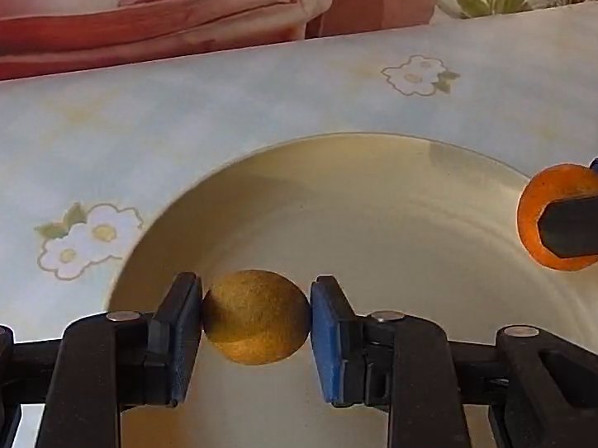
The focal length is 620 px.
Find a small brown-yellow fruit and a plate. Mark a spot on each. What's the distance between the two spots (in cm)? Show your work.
Small brown-yellow fruit: at (253, 312), depth ≈ 14.0 cm
Plate: at (413, 223), depth ≈ 24.7 cm
Offset across the image ≈ 6.6 cm
Depth offset = 24.7 − 14.0 = 10.7 cm
Total distance = √(offset across the image² + depth offset²) = √(6.6² + 10.7²) = 12.6 cm
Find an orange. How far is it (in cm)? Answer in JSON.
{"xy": [560, 181], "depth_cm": 18.9}
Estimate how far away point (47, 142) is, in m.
0.289
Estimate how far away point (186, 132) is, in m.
0.298
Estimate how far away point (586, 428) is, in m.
0.063
